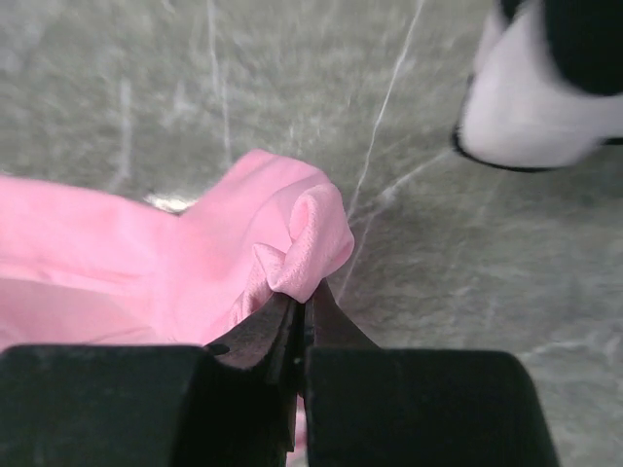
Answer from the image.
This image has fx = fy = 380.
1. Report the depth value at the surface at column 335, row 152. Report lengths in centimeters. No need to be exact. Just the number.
35
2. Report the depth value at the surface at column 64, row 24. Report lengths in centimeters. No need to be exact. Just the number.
40
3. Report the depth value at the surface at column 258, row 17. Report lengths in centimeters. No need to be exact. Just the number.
36
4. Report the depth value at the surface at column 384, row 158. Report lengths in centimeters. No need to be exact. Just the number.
34
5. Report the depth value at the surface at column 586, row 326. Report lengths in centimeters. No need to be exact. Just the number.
31
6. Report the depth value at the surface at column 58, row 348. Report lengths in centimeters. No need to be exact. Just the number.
3
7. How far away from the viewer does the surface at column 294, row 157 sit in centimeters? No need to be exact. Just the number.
36
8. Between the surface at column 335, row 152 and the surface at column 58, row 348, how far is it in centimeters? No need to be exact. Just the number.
33
